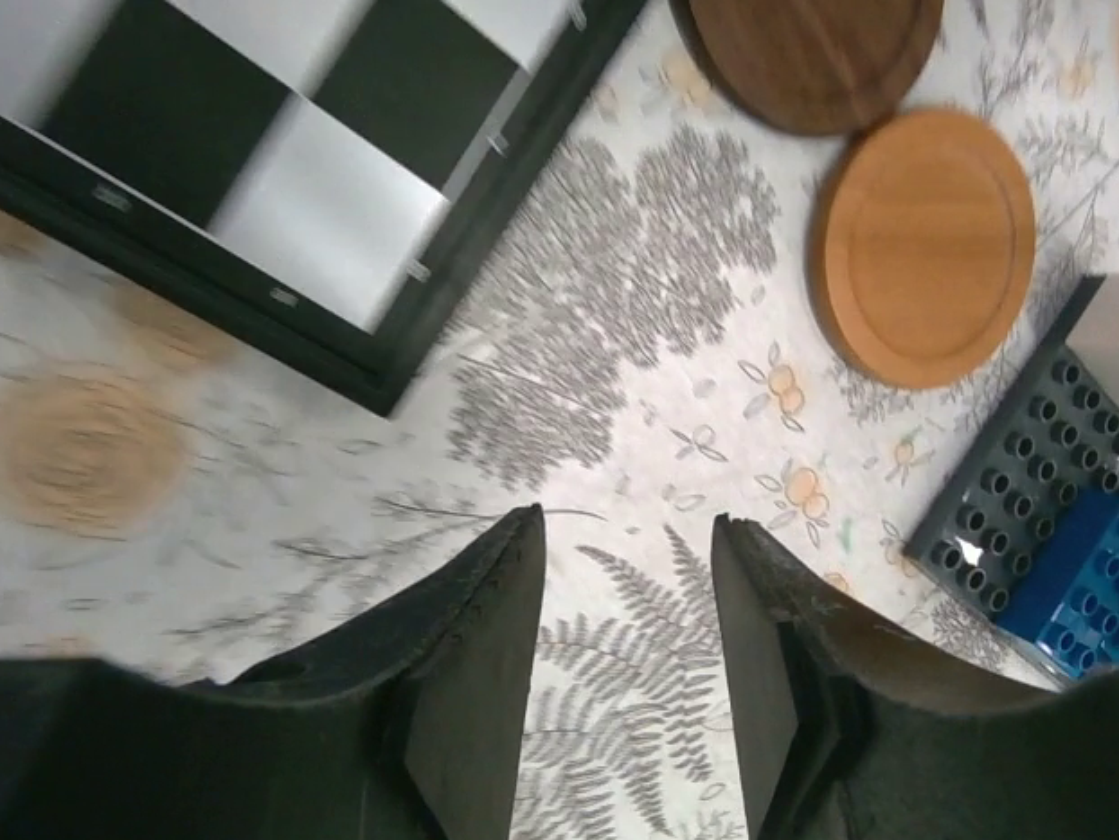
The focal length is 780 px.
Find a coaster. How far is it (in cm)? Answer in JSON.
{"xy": [925, 207], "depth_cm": 24.7}
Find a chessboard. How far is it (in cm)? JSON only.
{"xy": [285, 151], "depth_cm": 16.3}
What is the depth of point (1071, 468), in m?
0.29
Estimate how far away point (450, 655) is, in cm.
7.9
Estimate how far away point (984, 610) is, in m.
0.29
